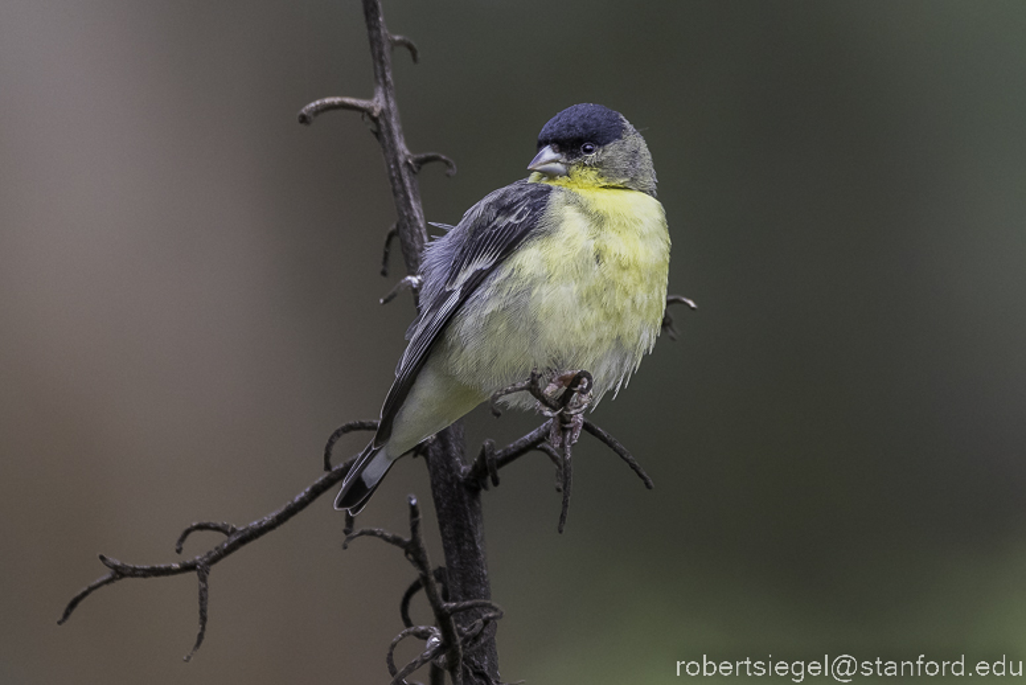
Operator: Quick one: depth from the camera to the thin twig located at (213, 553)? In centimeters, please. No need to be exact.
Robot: Approx. 27 cm
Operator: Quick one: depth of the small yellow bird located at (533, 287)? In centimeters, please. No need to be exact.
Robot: Approx. 31 cm
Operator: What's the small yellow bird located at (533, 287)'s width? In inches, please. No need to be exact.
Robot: Approx. 2 in
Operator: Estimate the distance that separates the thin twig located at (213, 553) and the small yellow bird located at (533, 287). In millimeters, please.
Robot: Approx. 88 mm
